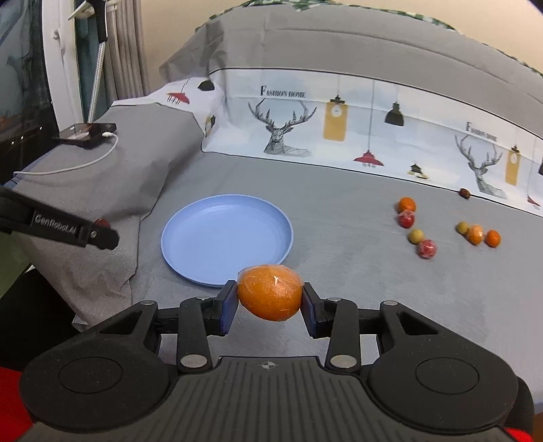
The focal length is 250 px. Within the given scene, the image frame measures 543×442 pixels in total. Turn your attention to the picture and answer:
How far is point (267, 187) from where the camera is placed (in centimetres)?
51.5

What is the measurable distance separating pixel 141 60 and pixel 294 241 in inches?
41.70

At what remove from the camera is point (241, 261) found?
35.5cm

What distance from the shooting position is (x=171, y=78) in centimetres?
75.6

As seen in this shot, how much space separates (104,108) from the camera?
727 millimetres

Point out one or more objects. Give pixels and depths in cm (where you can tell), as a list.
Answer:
- plate (227,238): 39.3 cm
- date (102,223)

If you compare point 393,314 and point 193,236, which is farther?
point 193,236

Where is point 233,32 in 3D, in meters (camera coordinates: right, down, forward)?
(-0.107, -0.576, 0.582)

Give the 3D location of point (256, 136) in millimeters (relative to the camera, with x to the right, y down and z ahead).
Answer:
(-37, -257, 688)

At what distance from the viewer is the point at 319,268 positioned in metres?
0.354

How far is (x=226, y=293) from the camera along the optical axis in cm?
11.7

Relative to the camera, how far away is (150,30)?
76.7 centimetres

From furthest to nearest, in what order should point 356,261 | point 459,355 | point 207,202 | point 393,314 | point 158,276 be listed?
point 207,202 > point 356,261 > point 158,276 > point 393,314 > point 459,355

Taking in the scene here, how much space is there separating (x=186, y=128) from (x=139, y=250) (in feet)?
0.991

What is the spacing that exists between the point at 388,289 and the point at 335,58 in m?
0.600

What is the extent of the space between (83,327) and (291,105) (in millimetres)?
696

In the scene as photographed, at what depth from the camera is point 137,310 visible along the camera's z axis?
0.083 m
